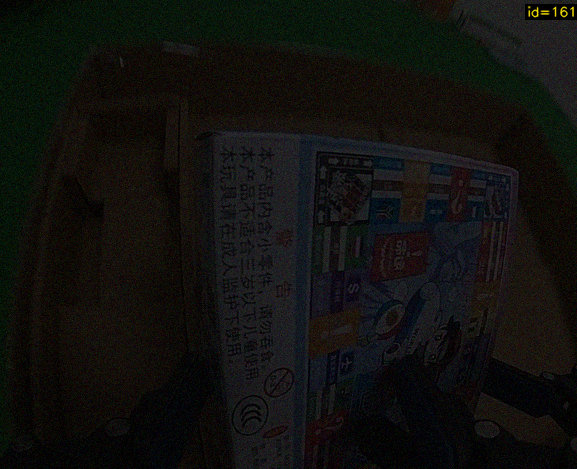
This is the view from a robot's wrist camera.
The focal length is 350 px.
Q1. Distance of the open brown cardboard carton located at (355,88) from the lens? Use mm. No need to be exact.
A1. 294

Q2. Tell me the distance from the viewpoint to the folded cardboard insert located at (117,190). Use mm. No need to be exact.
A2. 201

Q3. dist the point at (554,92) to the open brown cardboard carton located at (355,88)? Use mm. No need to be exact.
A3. 1040

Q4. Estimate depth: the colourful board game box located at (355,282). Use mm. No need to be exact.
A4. 97

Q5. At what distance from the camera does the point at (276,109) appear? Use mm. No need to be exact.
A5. 307

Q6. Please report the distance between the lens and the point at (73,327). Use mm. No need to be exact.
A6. 150

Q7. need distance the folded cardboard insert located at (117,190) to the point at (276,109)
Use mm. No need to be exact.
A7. 167

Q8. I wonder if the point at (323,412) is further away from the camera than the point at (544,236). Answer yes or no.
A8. No

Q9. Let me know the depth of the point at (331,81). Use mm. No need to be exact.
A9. 286

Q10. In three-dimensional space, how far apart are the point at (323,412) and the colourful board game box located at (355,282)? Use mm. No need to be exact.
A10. 43

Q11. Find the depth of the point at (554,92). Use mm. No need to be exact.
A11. 839

